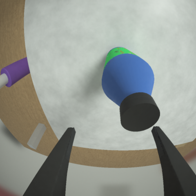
15 cm — is the bottle at (127, 83) closer than that to the camera? -> yep
The spot at pixel (108, 13) further away than the spot at pixel (71, 67)? -> nope
i need the depth for the spot at pixel (57, 102)
In cm, please. -> 32.5 cm
i need the depth for the spot at pixel (81, 53)
In cm, please. -> 22.2 cm
What depth does the camera see the spot at pixel (167, 57) at? In cm, please. -> 19.2 cm
Find the distance between the spot at pixel (124, 10) and the camera. In cm, please. -> 14.7 cm
Could you estimate how far the spot at pixel (188, 120) is from the camera? In cm, please. -> 31.0 cm
